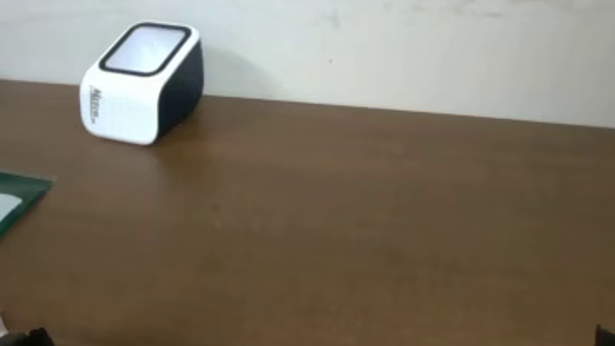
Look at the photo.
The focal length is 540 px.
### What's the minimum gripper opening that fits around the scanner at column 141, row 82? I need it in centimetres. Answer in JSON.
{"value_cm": 12.6}

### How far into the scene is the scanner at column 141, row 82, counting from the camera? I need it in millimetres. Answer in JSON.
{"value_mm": 518}

